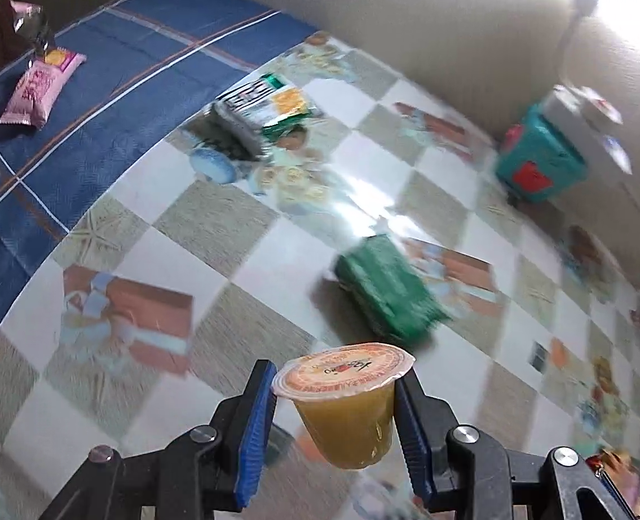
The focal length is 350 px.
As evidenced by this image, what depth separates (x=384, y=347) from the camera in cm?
11.8

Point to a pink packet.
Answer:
[42,89]

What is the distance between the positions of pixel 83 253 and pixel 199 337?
0.10 metres

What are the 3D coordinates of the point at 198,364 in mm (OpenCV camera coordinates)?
(-71, 59, 186)

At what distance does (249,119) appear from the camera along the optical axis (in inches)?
9.48

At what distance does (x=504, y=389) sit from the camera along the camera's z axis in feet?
0.78

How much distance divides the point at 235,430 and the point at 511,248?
1.032ft

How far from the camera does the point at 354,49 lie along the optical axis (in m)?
0.37

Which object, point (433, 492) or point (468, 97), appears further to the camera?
point (468, 97)

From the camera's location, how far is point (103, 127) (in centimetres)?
23.2

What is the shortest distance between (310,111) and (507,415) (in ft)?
0.96

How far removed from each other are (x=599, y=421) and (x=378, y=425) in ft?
1.14

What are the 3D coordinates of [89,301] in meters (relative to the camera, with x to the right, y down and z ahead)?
(-0.142, 0.023, 0.179)

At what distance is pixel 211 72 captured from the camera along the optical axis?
0.948 ft

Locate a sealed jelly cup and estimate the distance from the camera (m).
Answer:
(346, 405), 0.090 m

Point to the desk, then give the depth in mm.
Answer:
[242, 301], 210 mm

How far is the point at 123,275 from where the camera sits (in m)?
0.19

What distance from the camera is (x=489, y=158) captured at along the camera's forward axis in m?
0.36

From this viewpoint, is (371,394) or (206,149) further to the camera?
(206,149)

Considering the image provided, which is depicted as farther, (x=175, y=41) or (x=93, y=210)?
(x=175, y=41)
